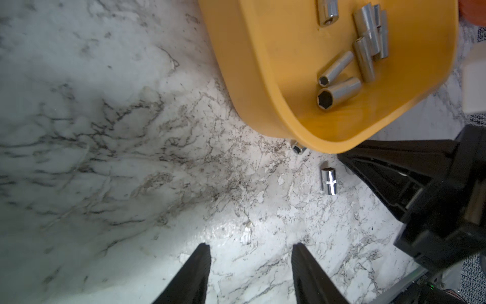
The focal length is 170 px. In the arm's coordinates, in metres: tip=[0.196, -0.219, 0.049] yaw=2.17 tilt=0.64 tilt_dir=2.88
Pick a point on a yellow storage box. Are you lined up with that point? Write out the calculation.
Yellow storage box: at (274, 48)
Going straight down, the gripper lands at: (222, 222)
Error right in the image ≈ 0.045 m
Error up in the image ≈ 0.128 m
Image right, in the arm's axes = (cos(yaw), sin(yaw)) = (cos(2.17), sin(2.17)) = (-0.564, 0.826)
Image up, in the arm's axes = (-sin(yaw), cos(yaw)) = (-0.826, -0.564)
Move = error right × image right + error up × image up = 0.045 × (-0.564, 0.826) + 0.128 × (-0.826, -0.564) = (-0.131, -0.035) m
New position = tip + move = (0.196, -0.219) + (-0.131, -0.035) = (0.065, -0.254) m
Length of the move = √((-0.131)² + (-0.035)²) = 0.136 m
Lined up (within 0.02 m)? 0.136 ≥ 0.02, so no
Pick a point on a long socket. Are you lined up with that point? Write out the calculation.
Long socket: at (336, 68)
Going straight down, the gripper lands at: (222, 222)
Error right in the image ≈ 0.111 m
Error up in the image ≈ 0.123 m
Image right, in the arm's axes = (cos(yaw), sin(yaw)) = (cos(2.17), sin(2.17)) = (-0.564, 0.826)
Image up, in the arm's axes = (-sin(yaw), cos(yaw)) = (-0.826, -0.564)
Move = error right × image right + error up × image up = 0.111 × (-0.564, 0.826) + 0.123 × (-0.826, -0.564) = (-0.164, 0.022) m
New position = tip + move = (0.196, -0.219) + (-0.164, 0.022) = (0.032, -0.197) m
Length of the move = √((-0.164)² + 0.022²) = 0.165 m
Lined up (within 0.02 m)? 0.165 ≥ 0.02, so no
